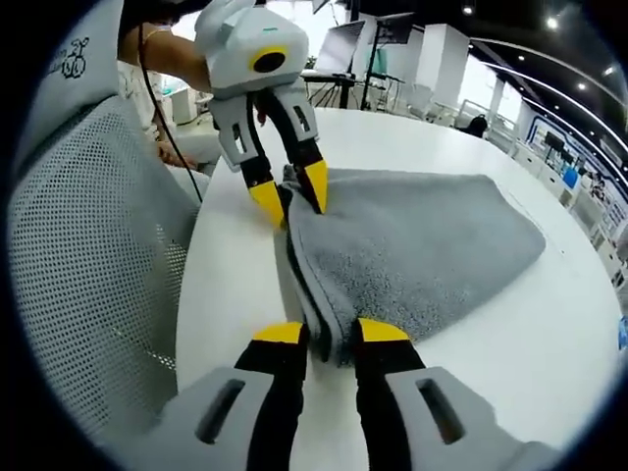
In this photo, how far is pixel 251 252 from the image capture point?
0.536ft

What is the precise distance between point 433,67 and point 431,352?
4.816 m

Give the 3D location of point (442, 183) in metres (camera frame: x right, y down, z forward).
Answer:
(0.153, -0.058, 0.234)

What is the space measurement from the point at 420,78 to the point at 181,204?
4985 millimetres

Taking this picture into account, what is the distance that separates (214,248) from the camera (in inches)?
6.36

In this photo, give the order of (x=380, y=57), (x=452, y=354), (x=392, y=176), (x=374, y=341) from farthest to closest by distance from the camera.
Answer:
1. (x=380, y=57)
2. (x=392, y=176)
3. (x=452, y=354)
4. (x=374, y=341)

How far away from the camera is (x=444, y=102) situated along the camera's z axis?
126.06 inches

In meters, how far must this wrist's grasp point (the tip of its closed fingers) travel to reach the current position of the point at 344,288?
0.018

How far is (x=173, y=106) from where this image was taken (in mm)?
2343

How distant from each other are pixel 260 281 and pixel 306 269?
3.7cm

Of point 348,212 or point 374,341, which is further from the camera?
point 348,212

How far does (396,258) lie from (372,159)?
209 mm

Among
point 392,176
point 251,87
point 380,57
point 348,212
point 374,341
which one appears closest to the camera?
point 374,341

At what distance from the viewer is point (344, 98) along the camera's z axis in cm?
79.3

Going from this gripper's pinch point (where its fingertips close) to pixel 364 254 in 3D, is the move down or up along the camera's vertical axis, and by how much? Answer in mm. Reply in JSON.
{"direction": "up", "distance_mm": 35}

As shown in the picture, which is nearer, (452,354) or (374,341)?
(374,341)

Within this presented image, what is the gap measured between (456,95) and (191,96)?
16.985 ft

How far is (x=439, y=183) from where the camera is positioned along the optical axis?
0.765ft

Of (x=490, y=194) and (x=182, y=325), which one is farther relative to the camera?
(x=490, y=194)

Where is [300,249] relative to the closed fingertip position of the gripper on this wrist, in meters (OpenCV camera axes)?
(-0.029, -0.040, 0.027)

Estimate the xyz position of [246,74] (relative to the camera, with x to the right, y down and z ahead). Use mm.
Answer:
(-53, -107, 107)

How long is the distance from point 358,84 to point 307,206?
222.9 centimetres

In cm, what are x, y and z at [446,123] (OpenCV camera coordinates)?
(195.9, -168.6, 256.7)

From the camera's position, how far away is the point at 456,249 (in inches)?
6.42

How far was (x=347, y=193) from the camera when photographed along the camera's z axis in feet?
0.687

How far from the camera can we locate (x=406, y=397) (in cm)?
4.3

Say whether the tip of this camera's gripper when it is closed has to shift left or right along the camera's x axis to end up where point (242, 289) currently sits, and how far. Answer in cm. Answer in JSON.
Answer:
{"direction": "left", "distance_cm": 7.0}
